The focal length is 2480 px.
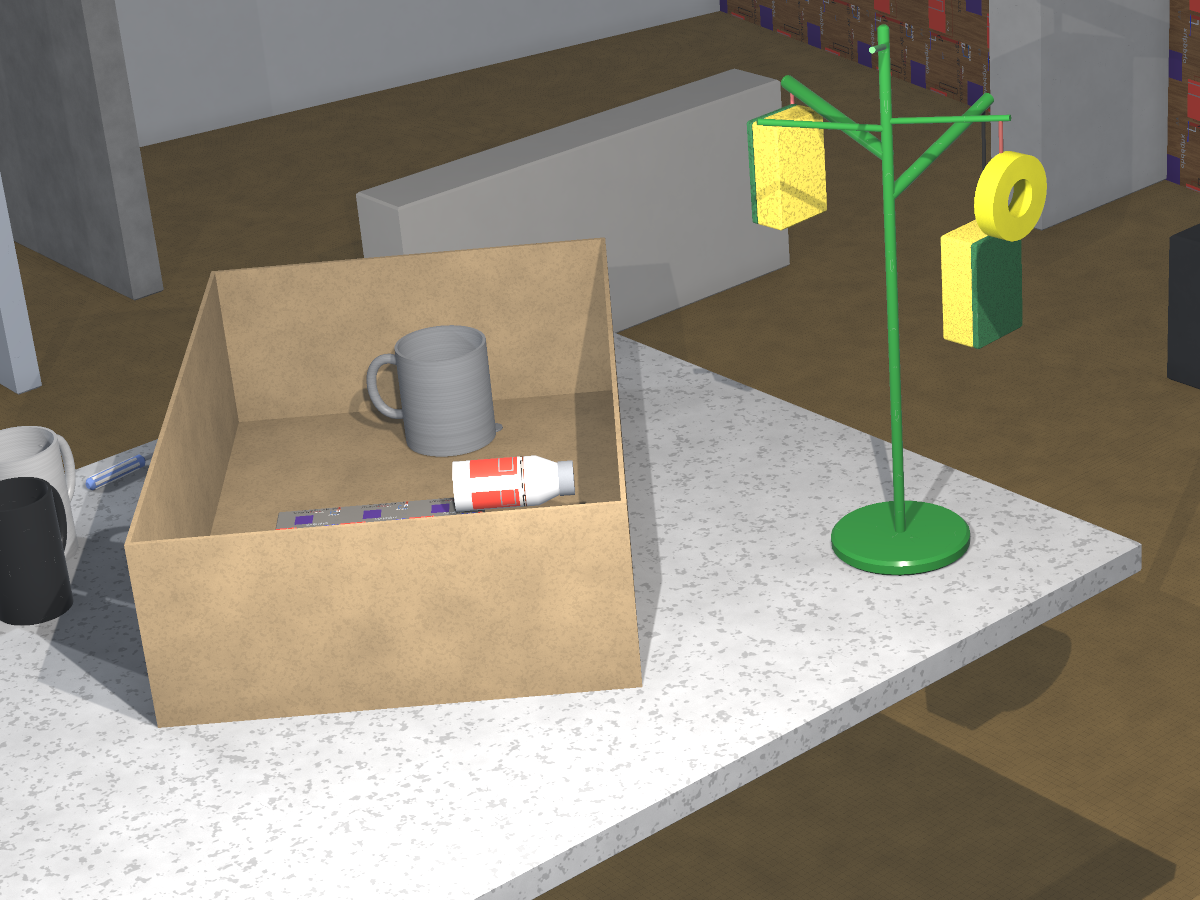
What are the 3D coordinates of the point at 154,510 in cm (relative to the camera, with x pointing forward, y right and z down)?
(208.2, -37.4, 5.1)

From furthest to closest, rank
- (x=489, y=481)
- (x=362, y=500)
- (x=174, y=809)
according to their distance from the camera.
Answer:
1. (x=362, y=500)
2. (x=489, y=481)
3. (x=174, y=809)

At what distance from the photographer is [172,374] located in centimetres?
436.7

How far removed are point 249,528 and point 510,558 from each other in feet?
1.486

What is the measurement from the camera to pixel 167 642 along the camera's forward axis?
2.006 meters

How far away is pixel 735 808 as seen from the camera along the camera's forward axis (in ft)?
9.845

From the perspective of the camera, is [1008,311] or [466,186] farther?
[466,186]

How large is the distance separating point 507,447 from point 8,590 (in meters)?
0.523

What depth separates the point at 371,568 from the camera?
1982mm

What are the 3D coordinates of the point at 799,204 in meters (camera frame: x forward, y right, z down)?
(2.182, 0.176, -0.216)

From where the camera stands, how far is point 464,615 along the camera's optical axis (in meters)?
2.002

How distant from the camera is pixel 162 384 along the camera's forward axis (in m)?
4.330

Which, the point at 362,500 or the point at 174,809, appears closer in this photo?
the point at 174,809

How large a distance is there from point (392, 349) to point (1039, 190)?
2.550ft

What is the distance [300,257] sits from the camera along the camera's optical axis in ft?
15.899

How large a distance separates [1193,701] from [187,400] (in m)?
1.459

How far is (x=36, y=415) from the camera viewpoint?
167.42 inches

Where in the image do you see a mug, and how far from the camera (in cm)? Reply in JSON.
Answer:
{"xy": [440, 390], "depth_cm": 242.5}
